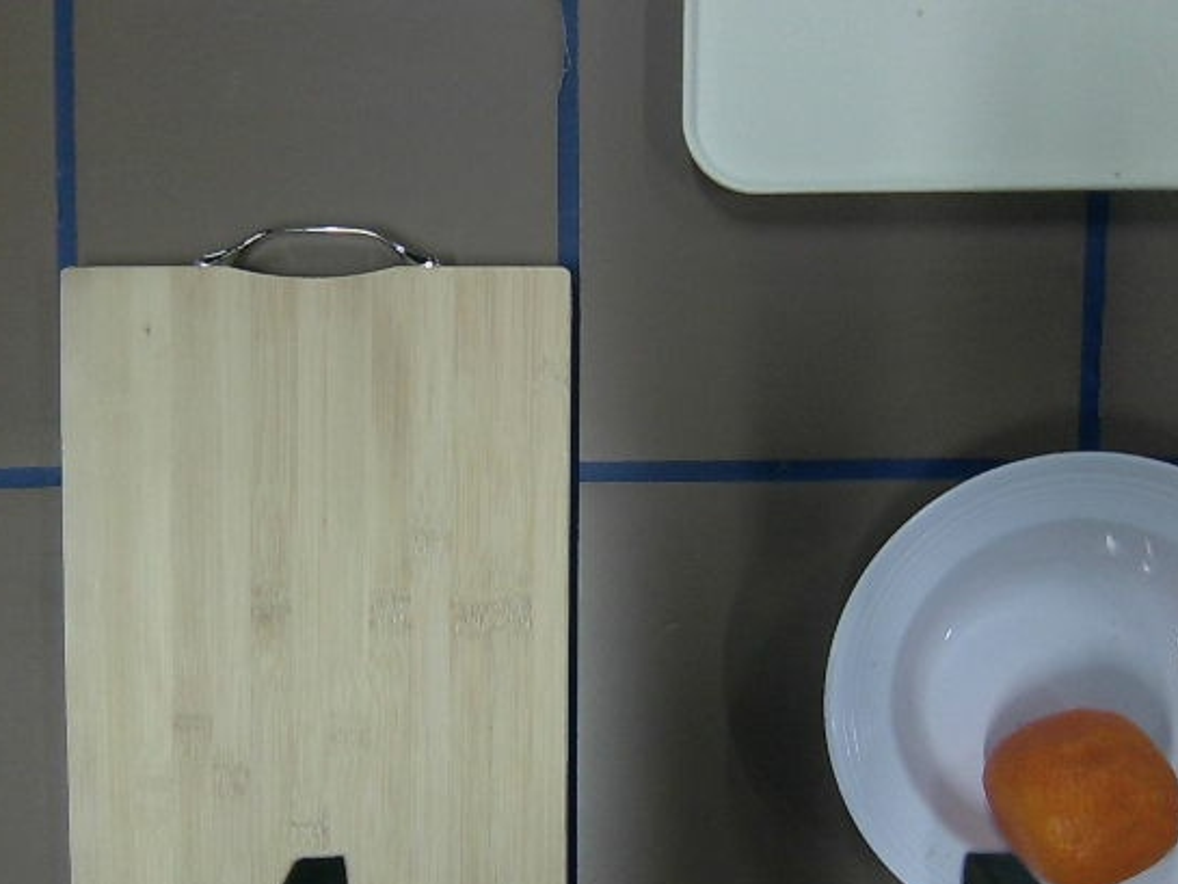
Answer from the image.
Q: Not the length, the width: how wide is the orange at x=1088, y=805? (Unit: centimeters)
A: 7.0cm
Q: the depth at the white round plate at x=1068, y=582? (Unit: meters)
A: 0.455m
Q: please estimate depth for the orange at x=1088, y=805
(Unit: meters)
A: 0.400m
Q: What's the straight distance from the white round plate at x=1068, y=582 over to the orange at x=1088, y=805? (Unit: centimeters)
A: 10.4cm
